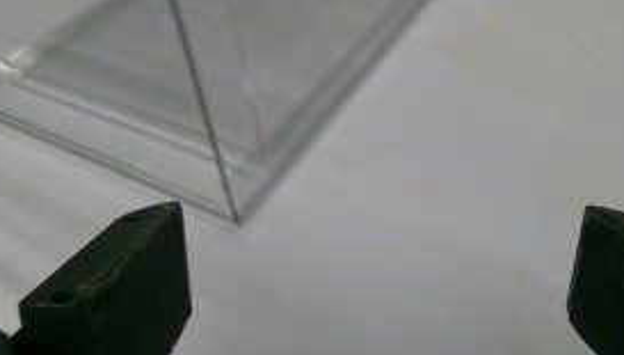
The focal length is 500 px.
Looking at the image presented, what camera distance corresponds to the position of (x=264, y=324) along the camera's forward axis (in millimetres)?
141

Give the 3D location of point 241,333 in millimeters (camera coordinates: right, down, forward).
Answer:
(-20, 44, 139)

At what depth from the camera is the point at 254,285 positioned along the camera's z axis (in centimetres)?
15.0

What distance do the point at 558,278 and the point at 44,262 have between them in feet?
0.530

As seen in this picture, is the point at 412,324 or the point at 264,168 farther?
the point at 264,168

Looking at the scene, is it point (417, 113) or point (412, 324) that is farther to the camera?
point (417, 113)

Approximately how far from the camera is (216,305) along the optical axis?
146 millimetres

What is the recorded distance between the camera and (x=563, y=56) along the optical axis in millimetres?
222

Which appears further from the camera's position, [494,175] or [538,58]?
[538,58]

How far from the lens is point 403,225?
0.531ft

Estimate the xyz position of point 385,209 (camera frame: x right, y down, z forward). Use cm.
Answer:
(2.5, 1.1, 16.7)

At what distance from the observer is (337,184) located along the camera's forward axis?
0.177 metres

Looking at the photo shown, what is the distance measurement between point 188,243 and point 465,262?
0.291 feet

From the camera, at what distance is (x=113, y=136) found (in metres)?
0.204

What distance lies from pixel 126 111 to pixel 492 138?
0.149m

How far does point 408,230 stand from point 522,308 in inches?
1.66

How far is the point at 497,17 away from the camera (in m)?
0.247
